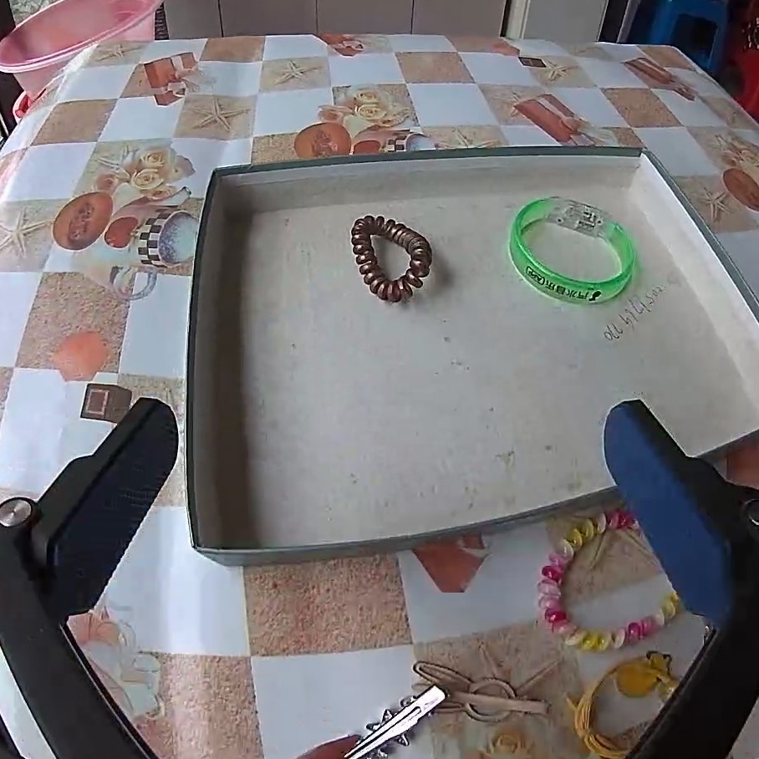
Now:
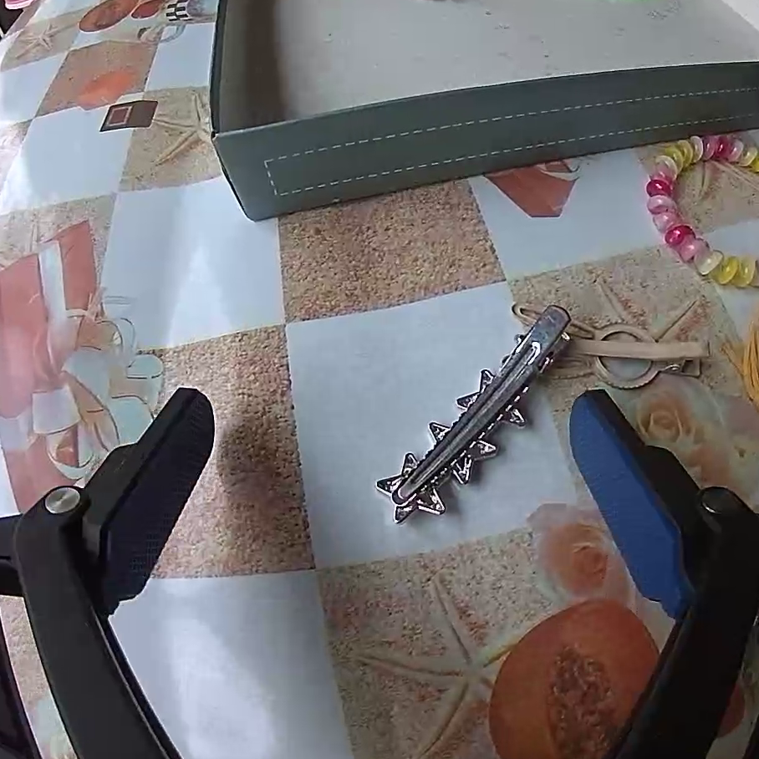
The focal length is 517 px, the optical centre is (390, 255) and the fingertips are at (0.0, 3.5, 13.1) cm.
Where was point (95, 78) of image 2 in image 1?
[70, 333]
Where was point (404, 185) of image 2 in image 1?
[345, 555]
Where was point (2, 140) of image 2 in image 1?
out of view
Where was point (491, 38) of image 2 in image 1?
[444, 382]
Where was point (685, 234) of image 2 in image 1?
[560, 618]
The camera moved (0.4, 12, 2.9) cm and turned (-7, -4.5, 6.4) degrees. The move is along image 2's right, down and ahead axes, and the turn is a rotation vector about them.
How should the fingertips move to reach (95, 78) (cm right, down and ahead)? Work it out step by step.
Same point in image 1: (70, 333)
Lens distortion: too large to triangulate
Depth by eye ≈ 22.2 cm
Right of the camera ≈ -15.1 cm
Down from the camera ≈ -9.1 cm
From the fingertips = (right, down, depth) - fingertips = (-15.1, -9.1, 22.2) - (0.0, 3.5, 13.1) = (-15.1, -12.6, 9.1) cm
If I closed now, would that point be between the fingertips? no
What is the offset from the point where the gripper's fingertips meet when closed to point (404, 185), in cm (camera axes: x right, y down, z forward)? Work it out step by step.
Same point in image 1: (345, 555)
Lens distortion: too large to triangulate
Depth by eye ≈ 16.3 cm
Right of the camera = (x - centre x) * depth / focal length = (404 - 390) * 16.3 / 517 = 0.4 cm
Down from the camera = (y - centre y) * depth / focal length = (185 - 255) * 16.3 / 517 = -2.2 cm
From the fingertips = (right, down, depth) - fingertips = (0.4, -2.2, 16.3) - (0.0, 3.5, 13.1) = (0.4, -5.7, 3.2) cm
If I closed now, would that point be between the fingertips? no
